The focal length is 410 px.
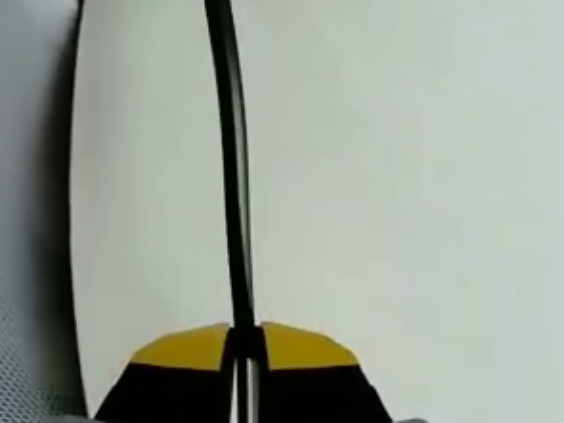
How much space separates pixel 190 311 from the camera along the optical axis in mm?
194

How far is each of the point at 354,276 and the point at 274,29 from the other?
205 mm

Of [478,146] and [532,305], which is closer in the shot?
[532,305]

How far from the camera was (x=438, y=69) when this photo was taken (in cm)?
30.2

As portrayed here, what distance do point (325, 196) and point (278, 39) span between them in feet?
0.468

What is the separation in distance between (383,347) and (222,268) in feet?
0.303

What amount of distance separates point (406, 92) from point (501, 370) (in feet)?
0.666

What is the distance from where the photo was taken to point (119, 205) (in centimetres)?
21.5

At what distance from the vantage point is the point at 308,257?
216 millimetres

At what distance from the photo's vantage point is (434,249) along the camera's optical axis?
22.6 centimetres

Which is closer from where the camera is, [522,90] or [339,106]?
[339,106]

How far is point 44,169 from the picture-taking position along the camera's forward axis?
0.780 ft

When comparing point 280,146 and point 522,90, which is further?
point 522,90

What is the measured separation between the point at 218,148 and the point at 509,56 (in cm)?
29.4

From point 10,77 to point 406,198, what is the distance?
27.4 centimetres

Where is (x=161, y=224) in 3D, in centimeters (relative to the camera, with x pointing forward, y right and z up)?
(21.4, -6.5, -0.8)

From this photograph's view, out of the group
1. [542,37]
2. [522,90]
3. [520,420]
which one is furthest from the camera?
[542,37]

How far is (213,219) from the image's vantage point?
8.64 inches

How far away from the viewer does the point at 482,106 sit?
28.8 centimetres

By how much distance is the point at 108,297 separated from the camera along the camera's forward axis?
0.626 feet

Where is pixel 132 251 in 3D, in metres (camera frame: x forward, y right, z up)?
(0.205, -0.078, -0.023)

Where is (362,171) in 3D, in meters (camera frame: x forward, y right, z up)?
(0.246, 0.050, 0.024)

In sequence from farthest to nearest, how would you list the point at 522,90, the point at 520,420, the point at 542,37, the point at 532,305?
1. the point at 542,37
2. the point at 522,90
3. the point at 532,305
4. the point at 520,420
